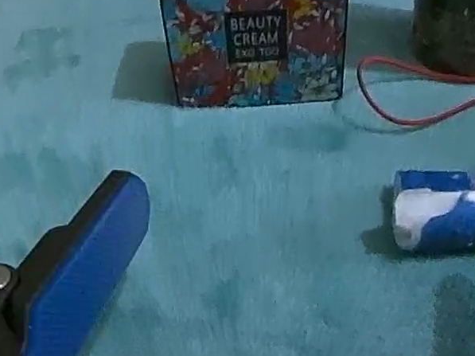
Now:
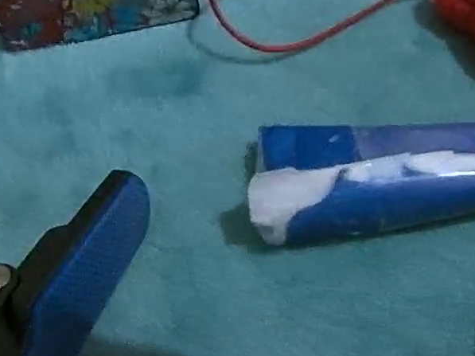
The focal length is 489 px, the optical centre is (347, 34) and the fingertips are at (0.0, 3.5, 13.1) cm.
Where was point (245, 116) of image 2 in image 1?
[382, 168]
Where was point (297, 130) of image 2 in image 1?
[426, 173]
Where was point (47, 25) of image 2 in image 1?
[218, 88]
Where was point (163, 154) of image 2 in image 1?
[317, 189]
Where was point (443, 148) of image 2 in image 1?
out of view
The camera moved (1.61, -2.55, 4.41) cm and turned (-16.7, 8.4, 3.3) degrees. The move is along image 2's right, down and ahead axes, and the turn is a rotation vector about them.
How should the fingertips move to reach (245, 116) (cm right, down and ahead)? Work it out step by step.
Match in image 1: (382, 168)
Lens distortion: small
Corrected for the turn = (382, 168) rotated by (16.7, -8.4, -3.3) degrees = (313, 22)
Disparity in y = 22 - 116 = -94 px
Pixels from centre = 22 - 34 = -12 px
Depth = (focal length · move down - pixels from centre · move ahead) / disparity = (489 · (-2.55) - (-12) · 4.41) / (-94) = (-1246.95 - (-52.92)) / (-94) = -1194.03 / (-94) = 12.7 cm
Right of the camera = (x - centre x) · depth / focal length = (245 - 347) · 12.7 / 489 = -2.6 cm
Down from the camera = (y - centre y) · depth / focal length = (116 - 34) · 12.7 / 489 = 2.1 cm
From the fingertips = (right, down, depth) - fingertips = (-2.6, 2.1, 12.7) - (0.0, 3.5, 13.1) = (-2.6, -1.4, -0.4) cm
Between the fingers? maybe
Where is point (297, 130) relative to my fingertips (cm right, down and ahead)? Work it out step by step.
Match in image 1: (426, 173)
Lens distortion: small
Corrected for the turn = (426, 173) rotated by (16.7, -8.4, -3.3) degrees = (355, 23)
Disparity in y = 23 - 130 = -107 px
Pixels from centre = 23 - 34 = -11 px
Depth = (focal length · move down - pixels from centre · move ahead) / disparity = (489 · (-2.55) - (-11) · 4.41) / (-107) = (-1246.95 - (-48.51)) / (-107) = -1198.44 / (-107) = 11.2 cm
Right of the camera = (x - centre x) · depth / focal length = (297 - 347) · 11.2 / 489 = -1.1 cm
Down from the camera = (y - centre y) · depth / focal length = (130 - 34) · 11.2 / 489 = 2.2 cm
From the fingertips = (right, down, depth) - fingertips = (-1.1, 2.2, 11.2) - (0.0, 3.5, 13.1) = (-1.1, -1.3, -1.9) cm
Between the fingers? maybe
